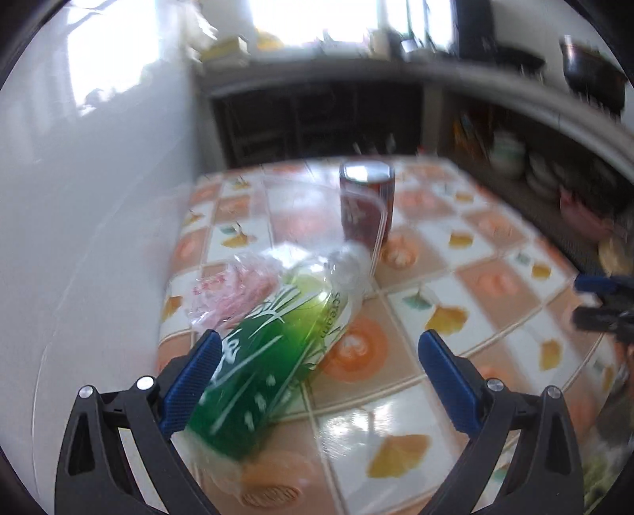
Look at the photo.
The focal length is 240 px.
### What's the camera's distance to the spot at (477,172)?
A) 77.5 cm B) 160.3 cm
A) 77.5 cm

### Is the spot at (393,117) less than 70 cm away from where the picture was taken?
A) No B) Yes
A) No

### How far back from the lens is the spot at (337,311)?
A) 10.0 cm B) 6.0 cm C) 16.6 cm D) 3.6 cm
C) 16.6 cm

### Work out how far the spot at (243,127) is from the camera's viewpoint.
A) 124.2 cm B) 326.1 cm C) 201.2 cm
A) 124.2 cm

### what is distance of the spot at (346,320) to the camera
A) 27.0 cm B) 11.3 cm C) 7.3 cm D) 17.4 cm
D) 17.4 cm

